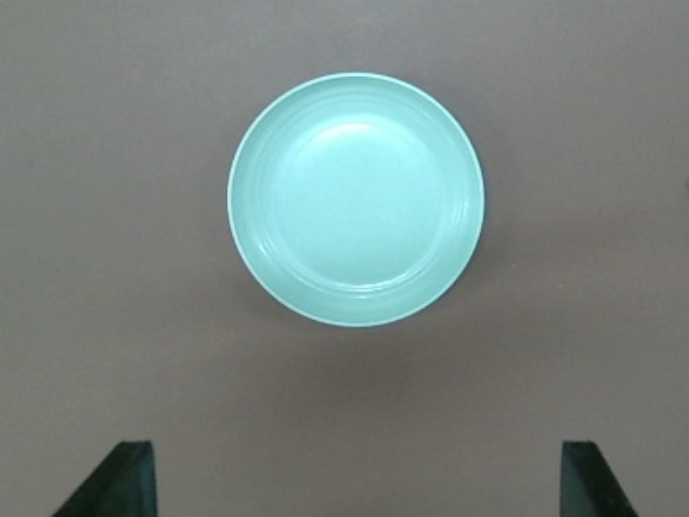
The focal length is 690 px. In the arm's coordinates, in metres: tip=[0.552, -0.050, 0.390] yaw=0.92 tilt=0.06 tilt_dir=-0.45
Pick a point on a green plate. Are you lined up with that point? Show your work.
Green plate: at (354, 201)
Where the gripper would land: (384, 200)
Gap right in the picture ≈ -0.024 m
Gap up in the picture ≈ 0.000 m
Picture right, in the arm's axes = (cos(yaw), sin(yaw)) = (cos(0.92), sin(0.92)) = (0.606, 0.796)
Picture up, in the arm's axes = (-sin(yaw), cos(yaw)) = (-0.796, 0.606)
Move = gap right × picture right + gap up × picture up = -0.024 × (0.606, 0.796) + 0.000 × (-0.796, 0.606) = (-0.015, -0.019) m
Target = tip + move = (0.552, -0.050) + (-0.015, -0.019) = (0.537, -0.069) m
Length of the move = √((-0.015)² + (-0.019)²) = 0.024 m
Lined up (within 0.02 m)? 0.024 ≥ 0.02, so no
